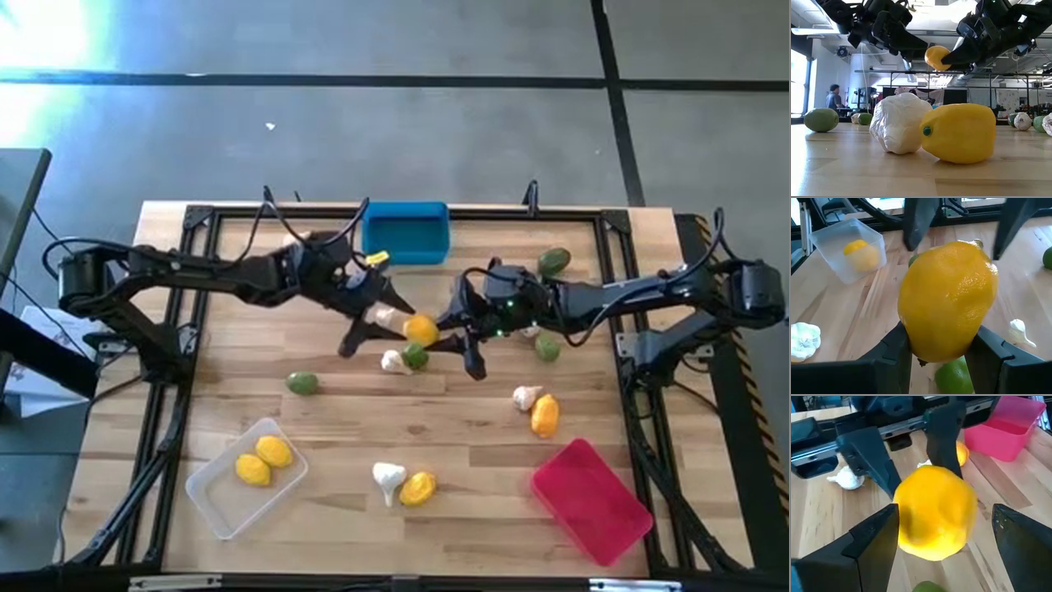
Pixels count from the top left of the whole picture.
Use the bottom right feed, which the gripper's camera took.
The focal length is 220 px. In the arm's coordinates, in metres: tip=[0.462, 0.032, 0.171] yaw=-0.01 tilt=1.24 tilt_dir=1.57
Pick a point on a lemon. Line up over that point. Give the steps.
Lemon: at (936, 512)
Spot straight below the gripper: (948, 520)
Offset right in the picture ≈ -0.007 m
Offset up in the picture ≈ 0.000 m
Picture right, in the arm's axes = (cos(yaw), sin(yaw)) = (cos(-0.01), sin(-0.01)) = (1.000, -0.010)
Picture up, in the arm's axes = (-sin(yaw), cos(yaw)) = (0.010, 1.000)
Move = offset right · picture right + offset up · picture up = -0.007 · (1.000, -0.010) + 0.000 · (0.010, 1.000) = (-0.007, 0.000) m
Goal = tip + move = (0.462, 0.032) + (-0.007, 0.000) = (0.455, 0.032) m
Length of the move = √((-0.007)² + 0.000²) = 0.007 m
Lined up before the move (within 0.02 m)? 0.007 < 0.02, so yes
